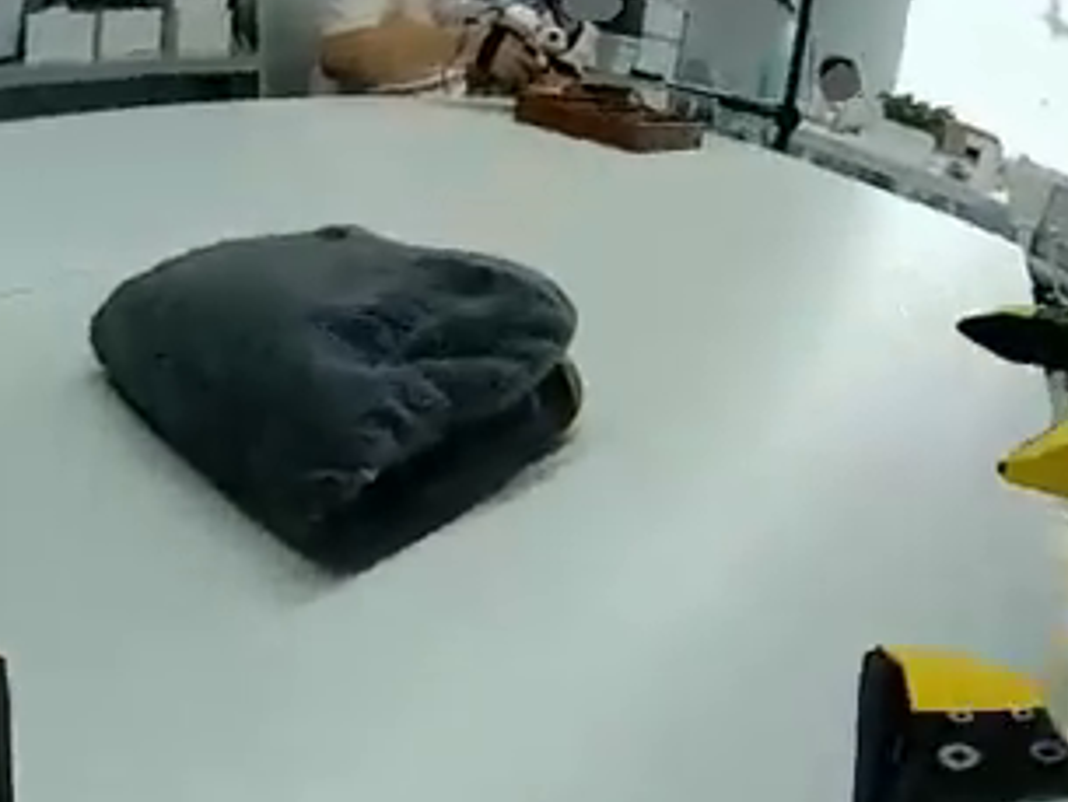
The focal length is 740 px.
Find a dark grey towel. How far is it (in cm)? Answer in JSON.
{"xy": [355, 379], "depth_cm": 27.1}
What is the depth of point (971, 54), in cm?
438.7
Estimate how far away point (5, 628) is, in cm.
20.0
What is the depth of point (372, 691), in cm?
20.9
